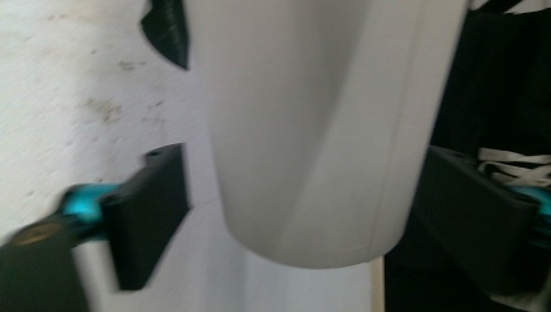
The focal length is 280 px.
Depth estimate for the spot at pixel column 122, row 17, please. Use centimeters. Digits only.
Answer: 17.7
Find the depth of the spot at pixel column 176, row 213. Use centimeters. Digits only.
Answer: 8.6
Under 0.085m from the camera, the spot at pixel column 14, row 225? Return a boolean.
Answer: false
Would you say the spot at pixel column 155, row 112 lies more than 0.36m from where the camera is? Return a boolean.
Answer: false
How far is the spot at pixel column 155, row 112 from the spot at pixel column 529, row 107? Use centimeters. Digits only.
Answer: 36.3
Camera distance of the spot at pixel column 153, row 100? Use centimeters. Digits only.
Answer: 17.9
